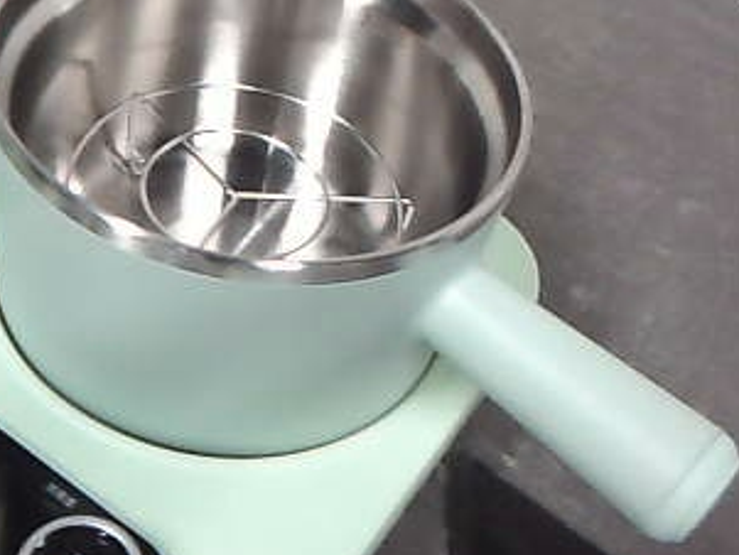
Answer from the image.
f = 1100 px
Prompt: Say whether the surface at 327,286 sits closer to the lens than the surface at 659,65 does. (Y/N)
Response: Y

Prompt: closest to cam between the surface at 371,440 and the surface at 644,475?
Response: the surface at 644,475

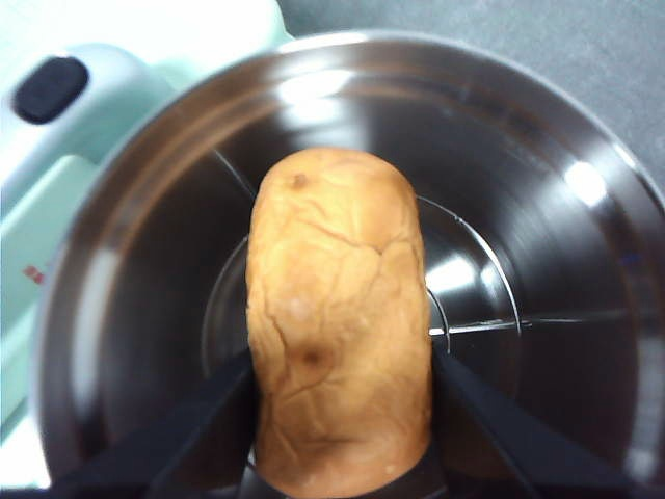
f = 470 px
Prompt: Say whether the surface at 580,359 sits closer to the lens than the surface at 411,248 does. (Y/N)
Response: N

Prompt: closest to cam between the surface at 40,183 and the surface at 50,446?
Response: the surface at 50,446

